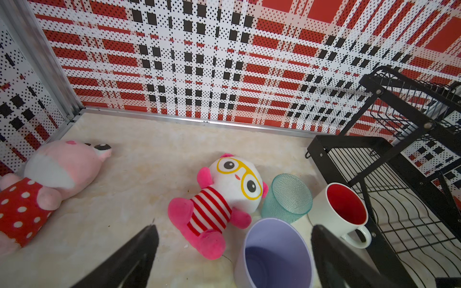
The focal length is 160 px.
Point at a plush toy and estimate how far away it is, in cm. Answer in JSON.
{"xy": [234, 188], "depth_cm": 30.1}
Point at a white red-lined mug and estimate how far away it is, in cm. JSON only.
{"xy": [346, 207], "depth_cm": 35.8}
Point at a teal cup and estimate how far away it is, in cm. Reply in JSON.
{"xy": [288, 199], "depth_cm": 28.4}
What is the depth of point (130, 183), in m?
0.35
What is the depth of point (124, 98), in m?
0.50
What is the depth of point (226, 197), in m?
0.30
